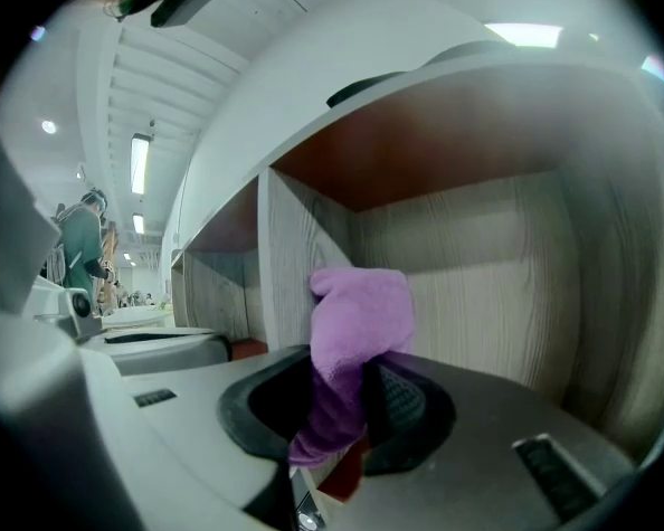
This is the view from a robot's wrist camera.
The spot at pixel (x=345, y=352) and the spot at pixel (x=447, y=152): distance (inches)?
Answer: ~5.9 inches.
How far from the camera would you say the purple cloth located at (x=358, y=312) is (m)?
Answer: ~0.090 metres.
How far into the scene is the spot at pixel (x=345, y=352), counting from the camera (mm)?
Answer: ~82 millimetres.
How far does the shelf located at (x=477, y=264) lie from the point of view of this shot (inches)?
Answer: ~5.3 inches.
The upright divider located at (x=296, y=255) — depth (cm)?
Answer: ~11.6 centimetres.
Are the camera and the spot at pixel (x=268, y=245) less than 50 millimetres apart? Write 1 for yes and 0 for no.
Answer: 0
